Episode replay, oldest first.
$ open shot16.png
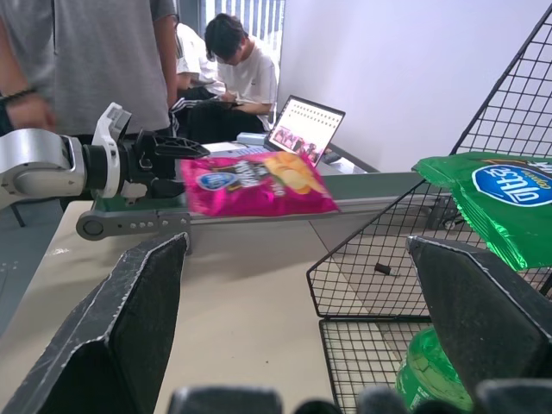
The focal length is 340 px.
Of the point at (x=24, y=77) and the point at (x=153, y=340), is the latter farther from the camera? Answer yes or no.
No

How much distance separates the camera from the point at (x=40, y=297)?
38.9 centimetres

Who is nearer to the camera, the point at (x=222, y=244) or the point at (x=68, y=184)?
The point at (x=68, y=184)

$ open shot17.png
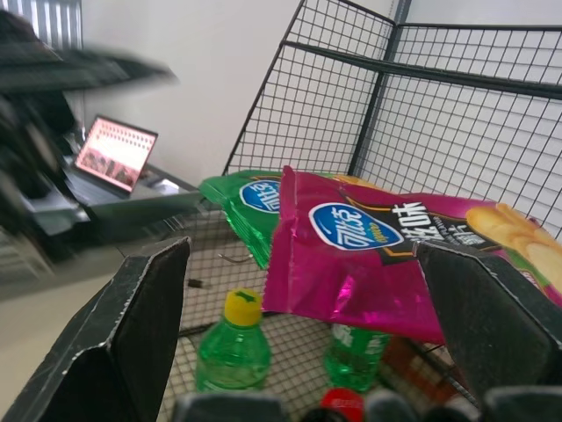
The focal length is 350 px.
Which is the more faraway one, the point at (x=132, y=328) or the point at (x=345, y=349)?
The point at (x=345, y=349)

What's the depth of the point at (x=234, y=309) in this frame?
26.5 centimetres

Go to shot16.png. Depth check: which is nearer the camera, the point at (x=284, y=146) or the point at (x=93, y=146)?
The point at (x=93, y=146)

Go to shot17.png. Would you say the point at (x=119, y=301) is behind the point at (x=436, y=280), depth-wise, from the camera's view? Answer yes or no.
No

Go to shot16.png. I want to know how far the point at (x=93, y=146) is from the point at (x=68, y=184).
5.0 centimetres

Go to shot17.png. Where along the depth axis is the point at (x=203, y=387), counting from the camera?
28.0 centimetres

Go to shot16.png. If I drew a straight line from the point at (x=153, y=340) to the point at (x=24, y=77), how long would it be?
108.2 centimetres

